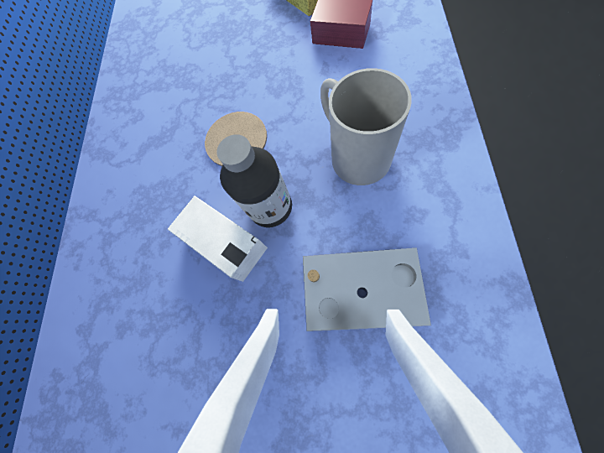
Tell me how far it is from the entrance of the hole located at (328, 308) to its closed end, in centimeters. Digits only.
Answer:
0.4
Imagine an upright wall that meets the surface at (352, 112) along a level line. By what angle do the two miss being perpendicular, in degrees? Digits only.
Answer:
90
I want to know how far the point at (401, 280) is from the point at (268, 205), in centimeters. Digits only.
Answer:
16.6
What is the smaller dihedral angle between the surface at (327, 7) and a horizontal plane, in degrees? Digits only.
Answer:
0
